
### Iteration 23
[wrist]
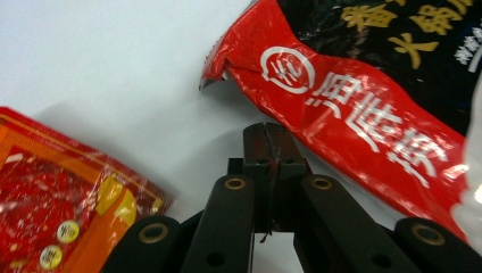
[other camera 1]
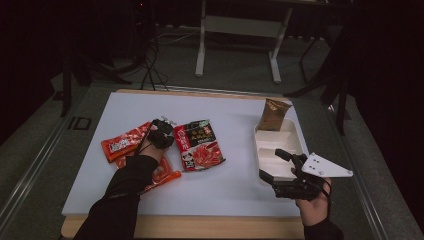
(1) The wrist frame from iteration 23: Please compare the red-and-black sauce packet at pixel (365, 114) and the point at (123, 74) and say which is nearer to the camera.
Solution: red-and-black sauce packet at pixel (365, 114)

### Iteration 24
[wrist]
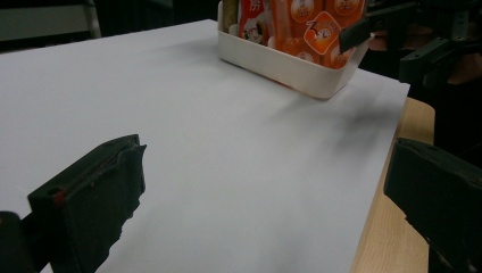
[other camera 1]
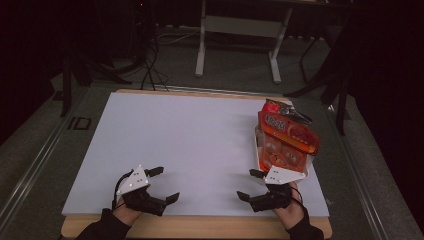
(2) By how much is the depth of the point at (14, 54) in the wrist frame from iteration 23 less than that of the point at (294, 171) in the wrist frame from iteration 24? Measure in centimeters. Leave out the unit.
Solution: 9.3
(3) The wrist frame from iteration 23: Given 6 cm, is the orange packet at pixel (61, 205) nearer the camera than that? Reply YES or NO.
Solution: NO
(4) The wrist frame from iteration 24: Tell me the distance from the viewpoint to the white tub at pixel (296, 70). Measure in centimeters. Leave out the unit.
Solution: 35.8
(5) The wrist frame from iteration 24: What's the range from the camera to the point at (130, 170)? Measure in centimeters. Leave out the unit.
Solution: 8.0
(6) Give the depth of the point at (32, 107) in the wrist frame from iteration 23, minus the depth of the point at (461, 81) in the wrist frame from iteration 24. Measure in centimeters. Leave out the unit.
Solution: -15.5
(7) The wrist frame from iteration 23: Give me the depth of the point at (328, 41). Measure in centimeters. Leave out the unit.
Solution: 11.5
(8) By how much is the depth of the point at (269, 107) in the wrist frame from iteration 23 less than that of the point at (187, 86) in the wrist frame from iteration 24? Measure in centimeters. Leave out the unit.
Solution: 24.7
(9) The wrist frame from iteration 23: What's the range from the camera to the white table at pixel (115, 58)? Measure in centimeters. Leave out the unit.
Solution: 14.3
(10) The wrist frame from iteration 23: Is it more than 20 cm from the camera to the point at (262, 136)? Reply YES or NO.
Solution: NO
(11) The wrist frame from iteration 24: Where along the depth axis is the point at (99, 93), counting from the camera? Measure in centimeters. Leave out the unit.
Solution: 30.3
